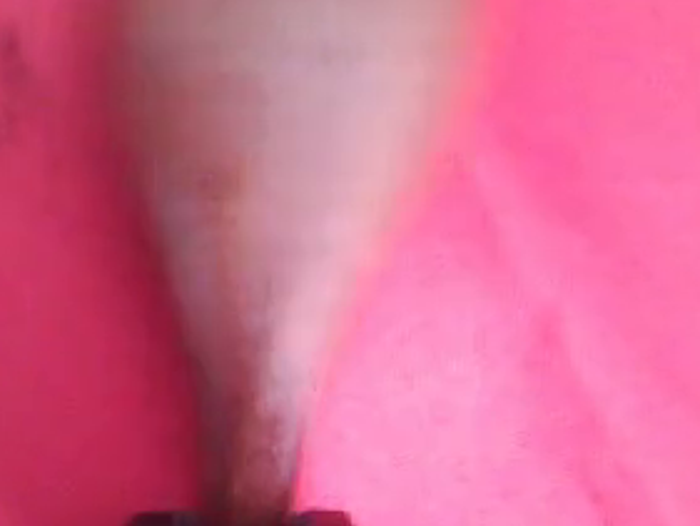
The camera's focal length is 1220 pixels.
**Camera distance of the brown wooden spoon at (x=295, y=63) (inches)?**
About 4.8 inches.

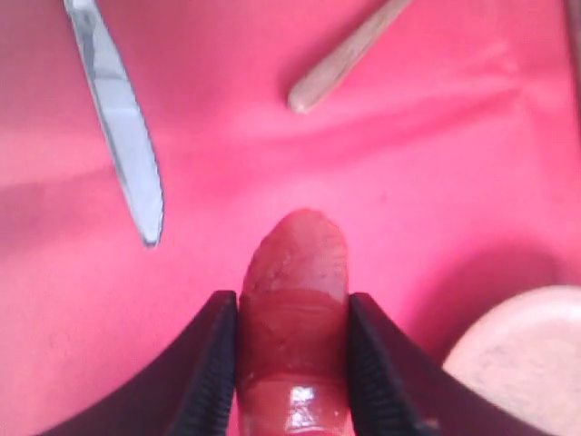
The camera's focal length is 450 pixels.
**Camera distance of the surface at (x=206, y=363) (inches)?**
About 3.0 inches.

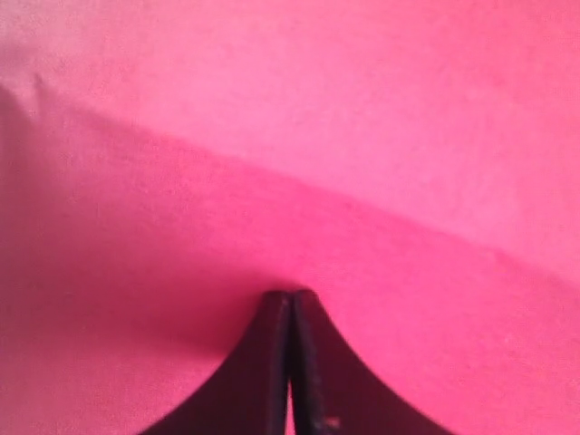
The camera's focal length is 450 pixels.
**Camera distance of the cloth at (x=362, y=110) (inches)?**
About 3.9 inches.

